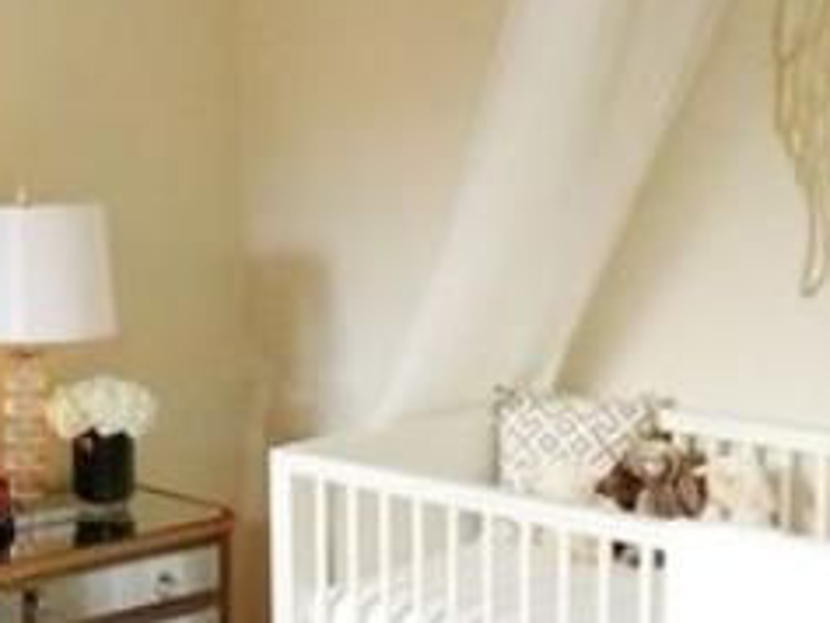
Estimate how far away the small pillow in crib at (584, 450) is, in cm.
358.6
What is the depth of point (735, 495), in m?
3.400
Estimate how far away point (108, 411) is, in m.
3.812
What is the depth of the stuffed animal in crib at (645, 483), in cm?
349.4
